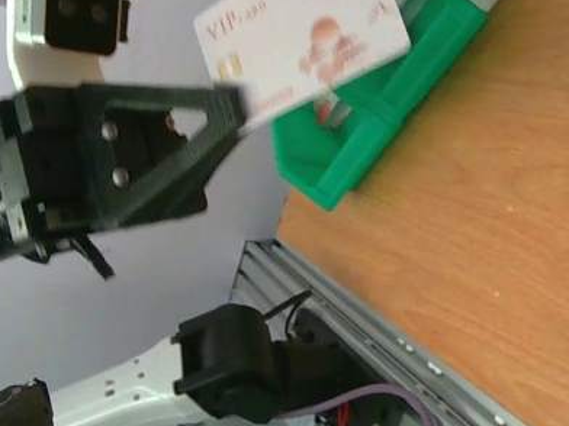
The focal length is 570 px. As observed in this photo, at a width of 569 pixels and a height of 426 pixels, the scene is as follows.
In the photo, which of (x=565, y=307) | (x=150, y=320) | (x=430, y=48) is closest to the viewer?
(x=565, y=307)

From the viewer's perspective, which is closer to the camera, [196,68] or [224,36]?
[224,36]

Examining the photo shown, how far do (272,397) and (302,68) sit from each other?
1.047 feet

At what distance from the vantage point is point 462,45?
454 millimetres

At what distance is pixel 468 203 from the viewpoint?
43.4cm

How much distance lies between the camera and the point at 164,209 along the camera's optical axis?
267 mm

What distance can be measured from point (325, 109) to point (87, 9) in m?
0.38

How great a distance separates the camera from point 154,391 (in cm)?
45.7

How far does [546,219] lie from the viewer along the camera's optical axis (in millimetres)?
364

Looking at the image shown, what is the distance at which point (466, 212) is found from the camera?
1.417 feet

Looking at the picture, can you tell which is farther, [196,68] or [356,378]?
[196,68]

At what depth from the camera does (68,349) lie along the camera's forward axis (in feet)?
2.58

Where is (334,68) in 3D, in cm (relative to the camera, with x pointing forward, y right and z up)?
(20.9, 1.9, 5.3)

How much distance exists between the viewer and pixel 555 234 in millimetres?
356

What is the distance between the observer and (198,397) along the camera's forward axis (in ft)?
1.48

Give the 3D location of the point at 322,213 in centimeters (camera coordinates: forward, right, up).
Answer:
(63.8, 4.4, -0.1)

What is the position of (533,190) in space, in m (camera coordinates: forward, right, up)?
(0.379, 0.169, 0.015)

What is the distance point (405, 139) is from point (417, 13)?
0.12 meters

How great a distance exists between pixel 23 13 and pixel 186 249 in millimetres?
554

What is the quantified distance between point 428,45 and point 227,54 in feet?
0.86

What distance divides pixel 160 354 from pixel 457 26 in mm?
355

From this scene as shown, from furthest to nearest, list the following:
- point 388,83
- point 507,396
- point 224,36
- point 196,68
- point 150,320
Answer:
point 150,320 → point 196,68 → point 388,83 → point 507,396 → point 224,36

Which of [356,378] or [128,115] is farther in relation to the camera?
[356,378]
